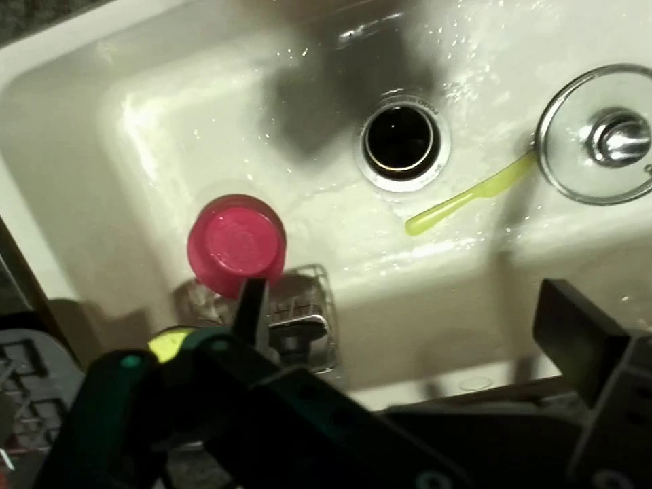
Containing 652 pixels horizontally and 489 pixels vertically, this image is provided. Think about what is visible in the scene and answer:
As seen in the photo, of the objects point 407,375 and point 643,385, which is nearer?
point 643,385

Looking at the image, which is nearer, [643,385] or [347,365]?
[643,385]

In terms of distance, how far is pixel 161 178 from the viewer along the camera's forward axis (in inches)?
23.85

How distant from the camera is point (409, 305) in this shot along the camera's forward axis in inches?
23.76

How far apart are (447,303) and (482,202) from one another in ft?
0.423

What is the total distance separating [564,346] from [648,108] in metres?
0.511

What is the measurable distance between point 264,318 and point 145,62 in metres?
0.453

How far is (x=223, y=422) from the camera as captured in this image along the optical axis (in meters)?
0.116

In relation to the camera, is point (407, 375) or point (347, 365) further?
point (347, 365)

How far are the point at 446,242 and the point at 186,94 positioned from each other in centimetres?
35.8

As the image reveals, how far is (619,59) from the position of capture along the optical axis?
0.538 m

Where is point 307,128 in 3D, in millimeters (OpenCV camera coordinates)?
(-22, -137, 584)

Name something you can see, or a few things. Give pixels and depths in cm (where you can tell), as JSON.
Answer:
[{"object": "pink bowl", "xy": [242, 237], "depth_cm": 61.6}, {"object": "drain", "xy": [401, 139], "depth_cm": 58.8}, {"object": "yellow knife", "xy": [473, 193], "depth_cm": 60.1}, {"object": "glass lid", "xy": [616, 135]}]

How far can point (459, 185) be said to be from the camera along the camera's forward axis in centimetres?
60.0

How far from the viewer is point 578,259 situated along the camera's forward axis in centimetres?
58.1

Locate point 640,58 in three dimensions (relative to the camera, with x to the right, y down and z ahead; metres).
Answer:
(0.327, -0.195, 0.535)

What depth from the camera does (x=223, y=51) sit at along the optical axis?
54.8 centimetres

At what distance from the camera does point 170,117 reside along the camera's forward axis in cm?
58.1
